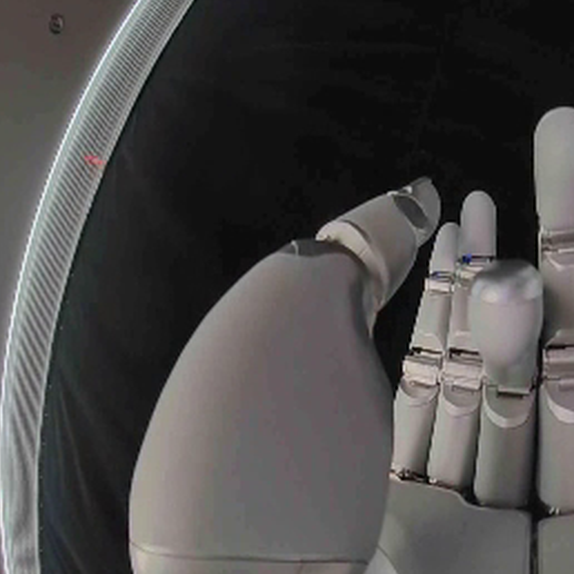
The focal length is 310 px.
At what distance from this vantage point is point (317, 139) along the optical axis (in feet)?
2.19

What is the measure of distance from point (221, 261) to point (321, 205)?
0.27m

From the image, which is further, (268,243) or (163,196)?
(163,196)

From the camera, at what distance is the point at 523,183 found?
0.46 meters

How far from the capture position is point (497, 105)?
1.561ft

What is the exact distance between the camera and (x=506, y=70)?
484 millimetres

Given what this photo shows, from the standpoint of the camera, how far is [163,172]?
3.145 feet

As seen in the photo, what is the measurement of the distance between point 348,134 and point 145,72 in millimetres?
1123

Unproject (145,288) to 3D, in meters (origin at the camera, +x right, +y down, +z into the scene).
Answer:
(-0.426, -0.001, 0.884)

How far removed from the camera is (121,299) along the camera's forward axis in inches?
37.45

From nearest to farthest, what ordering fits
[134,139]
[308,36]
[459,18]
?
[459,18] → [308,36] → [134,139]

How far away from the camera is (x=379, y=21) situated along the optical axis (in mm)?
653

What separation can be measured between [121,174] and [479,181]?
123.1 centimetres

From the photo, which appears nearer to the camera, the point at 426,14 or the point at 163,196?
the point at 426,14

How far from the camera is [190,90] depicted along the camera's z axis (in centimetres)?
100.3

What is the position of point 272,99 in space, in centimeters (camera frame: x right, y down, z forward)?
(-5.5, -40.0, 77.1)

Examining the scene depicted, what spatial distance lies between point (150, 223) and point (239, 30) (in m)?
0.60

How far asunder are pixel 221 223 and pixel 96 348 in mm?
636

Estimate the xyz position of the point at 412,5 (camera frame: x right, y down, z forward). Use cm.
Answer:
(28.0, -58.9, 61.1)

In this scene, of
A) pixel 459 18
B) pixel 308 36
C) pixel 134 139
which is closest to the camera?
pixel 459 18

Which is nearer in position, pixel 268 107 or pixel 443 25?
pixel 443 25

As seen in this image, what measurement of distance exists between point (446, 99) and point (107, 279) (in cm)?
111.9

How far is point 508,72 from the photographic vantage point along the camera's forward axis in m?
0.48
